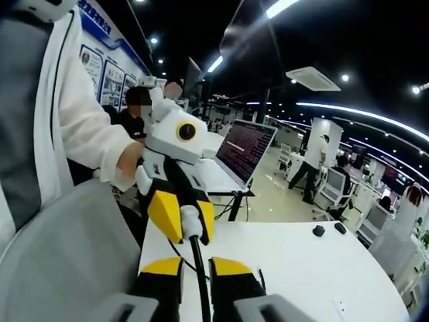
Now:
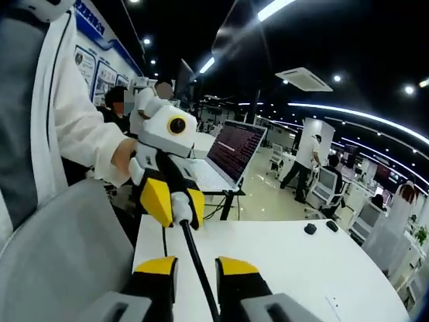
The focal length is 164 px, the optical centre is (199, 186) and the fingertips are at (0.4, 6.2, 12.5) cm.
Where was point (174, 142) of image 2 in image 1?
[183, 149]
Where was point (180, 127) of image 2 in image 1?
[190, 133]
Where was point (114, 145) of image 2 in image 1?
[120, 149]
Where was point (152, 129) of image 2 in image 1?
[160, 134]
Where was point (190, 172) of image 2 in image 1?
[199, 181]
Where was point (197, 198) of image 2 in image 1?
[207, 211]
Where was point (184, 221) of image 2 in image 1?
[194, 236]
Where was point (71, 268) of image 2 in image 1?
[76, 268]
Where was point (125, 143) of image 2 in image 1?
[132, 148]
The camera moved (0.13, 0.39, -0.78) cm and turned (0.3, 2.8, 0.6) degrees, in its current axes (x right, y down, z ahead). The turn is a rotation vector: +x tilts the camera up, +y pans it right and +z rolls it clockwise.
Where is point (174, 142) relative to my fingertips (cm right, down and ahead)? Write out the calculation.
Same point in image 1: (183, 149)
Lens distortion: small
Without the rotation = (183, 149) rotated by (-0.3, -2.8, -0.6) degrees = (175, 150)
Shift in y = 150 - 142 = 8 px, too small to triangulate
Depth ≈ 21.9 cm
Right of the camera ≈ -3.4 cm
Down from the camera ≈ -6.1 cm
From the fingertips = (right, down, depth) - fingertips = (-3.4, -6.1, 21.9) - (0.4, 6.2, 12.5) = (-3.8, -12.3, 9.4) cm
Between the fingers? no
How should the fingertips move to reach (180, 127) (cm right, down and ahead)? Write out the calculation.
Same point in image 1: (190, 133)
Lens distortion: small
Without the rotation = (190, 133) rotated by (-0.3, -2.8, -0.6) degrees = (181, 134)
Shift in y = 134 - 127 = 7 px, too small to triangulate
Depth ≈ 21.4 cm
Right of the camera ≈ -2.5 cm
Down from the camera ≈ -8.1 cm
From the fingertips = (right, down, depth) - fingertips = (-2.5, -8.1, 21.4) - (0.4, 6.2, 12.5) = (-2.9, -14.3, 8.9) cm
Between the fingers? no
